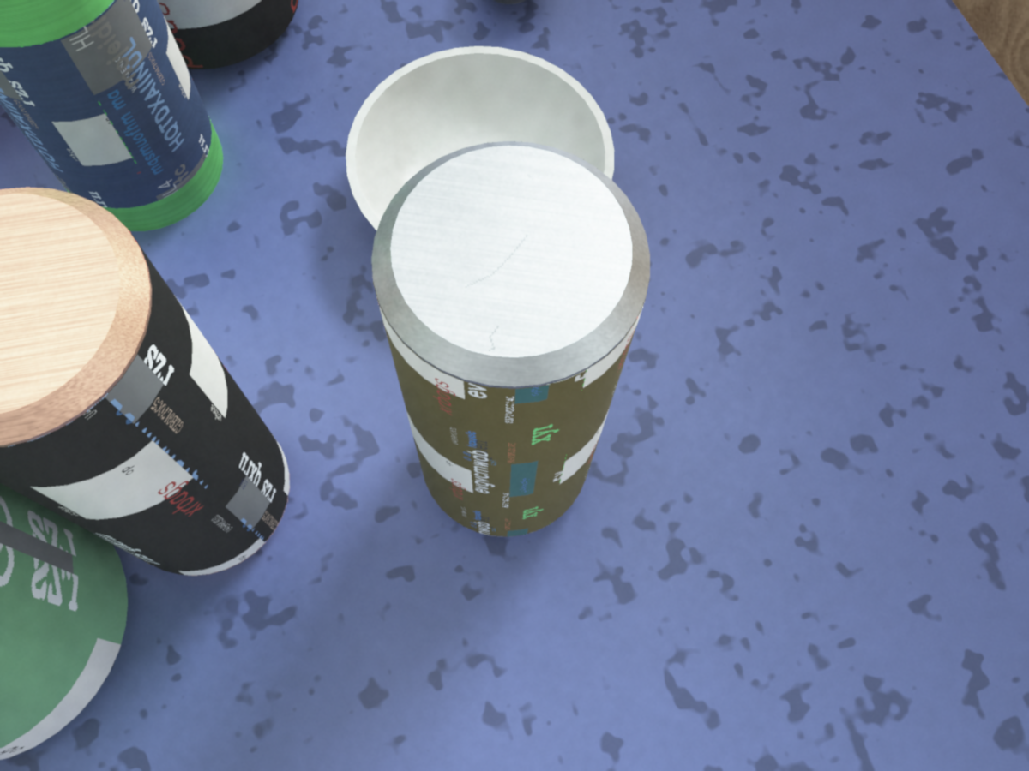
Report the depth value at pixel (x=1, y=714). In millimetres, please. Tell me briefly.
223 millimetres, roughly.
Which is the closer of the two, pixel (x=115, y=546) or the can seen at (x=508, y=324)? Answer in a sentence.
Pretty sure it's the can seen at (x=508, y=324).
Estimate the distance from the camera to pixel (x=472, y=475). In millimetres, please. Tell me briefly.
Maybe 225 millimetres.
